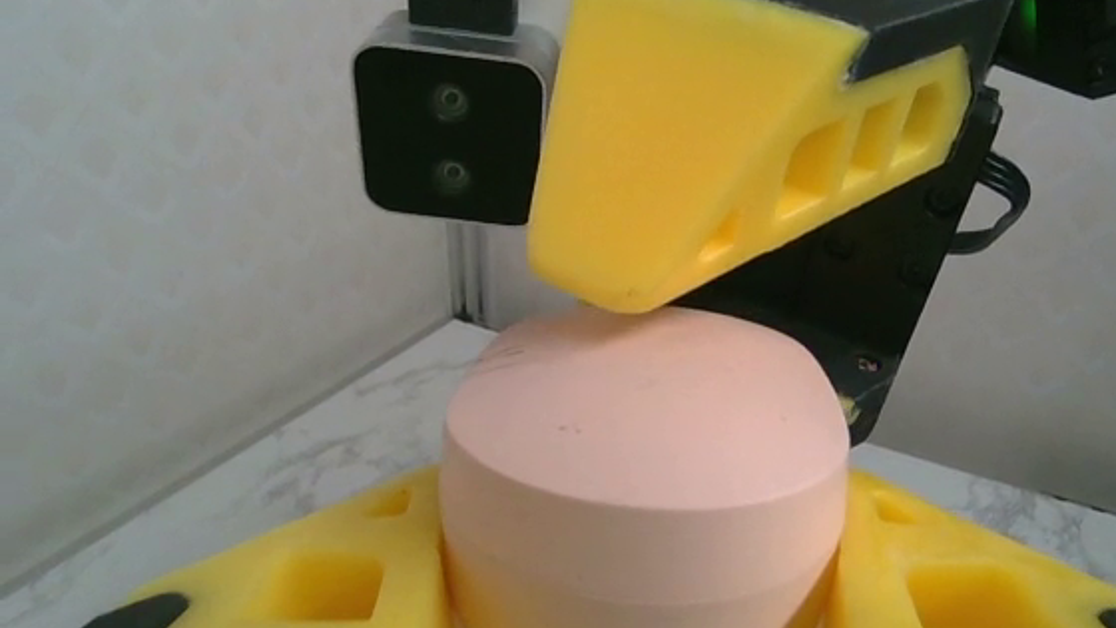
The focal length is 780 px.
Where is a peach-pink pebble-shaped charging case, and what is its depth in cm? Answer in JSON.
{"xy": [644, 475], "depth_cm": 5.9}
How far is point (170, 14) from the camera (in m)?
0.548
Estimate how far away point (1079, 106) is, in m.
0.602
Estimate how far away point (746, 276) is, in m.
0.165
